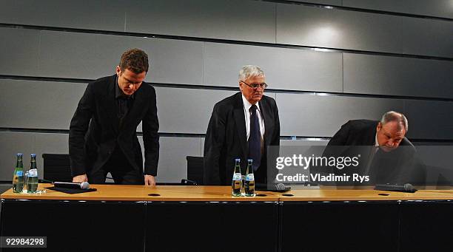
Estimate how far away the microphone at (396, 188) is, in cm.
288.1
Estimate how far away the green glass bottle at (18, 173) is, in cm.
220.3
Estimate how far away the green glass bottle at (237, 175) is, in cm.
243.2
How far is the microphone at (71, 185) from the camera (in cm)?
240.6
